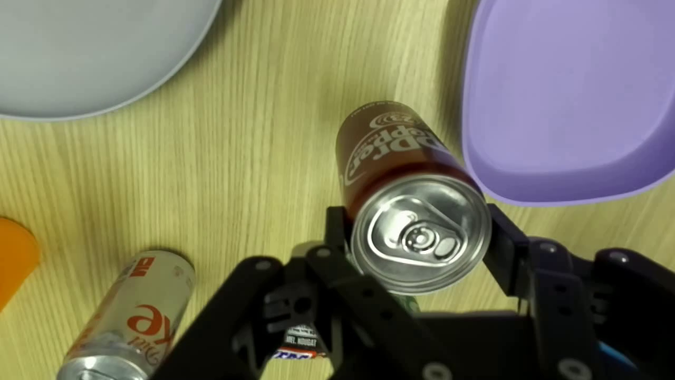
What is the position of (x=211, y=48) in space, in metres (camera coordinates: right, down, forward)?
(-0.084, -0.093, 0.254)

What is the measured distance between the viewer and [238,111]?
10.76 inches

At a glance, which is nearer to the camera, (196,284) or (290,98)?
(290,98)

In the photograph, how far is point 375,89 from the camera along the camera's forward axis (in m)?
0.271

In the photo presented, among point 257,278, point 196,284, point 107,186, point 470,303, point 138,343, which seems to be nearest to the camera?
point 257,278

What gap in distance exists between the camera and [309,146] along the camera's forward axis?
0.288m

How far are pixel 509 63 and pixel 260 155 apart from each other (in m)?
0.189

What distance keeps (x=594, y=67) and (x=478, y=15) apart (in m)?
0.107

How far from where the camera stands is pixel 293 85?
0.267 meters

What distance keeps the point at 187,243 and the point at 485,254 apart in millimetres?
247

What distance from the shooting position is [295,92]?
0.269 metres

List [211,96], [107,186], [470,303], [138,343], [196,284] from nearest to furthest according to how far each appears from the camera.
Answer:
[138,343], [211,96], [107,186], [196,284], [470,303]

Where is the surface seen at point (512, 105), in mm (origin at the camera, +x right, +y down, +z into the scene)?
(126, -62, 283)

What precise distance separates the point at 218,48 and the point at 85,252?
0.666 feet

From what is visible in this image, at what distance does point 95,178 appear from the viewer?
0.289 m

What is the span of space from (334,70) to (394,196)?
0.148 meters

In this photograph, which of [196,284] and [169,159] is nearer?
[169,159]

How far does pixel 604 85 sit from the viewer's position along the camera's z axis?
0.280m

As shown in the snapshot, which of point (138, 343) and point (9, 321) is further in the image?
point (9, 321)

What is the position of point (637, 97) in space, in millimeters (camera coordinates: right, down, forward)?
(220, -69, 286)

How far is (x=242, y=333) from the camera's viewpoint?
9.1 centimetres

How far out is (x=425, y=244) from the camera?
0.151 m

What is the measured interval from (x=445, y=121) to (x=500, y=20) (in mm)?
74
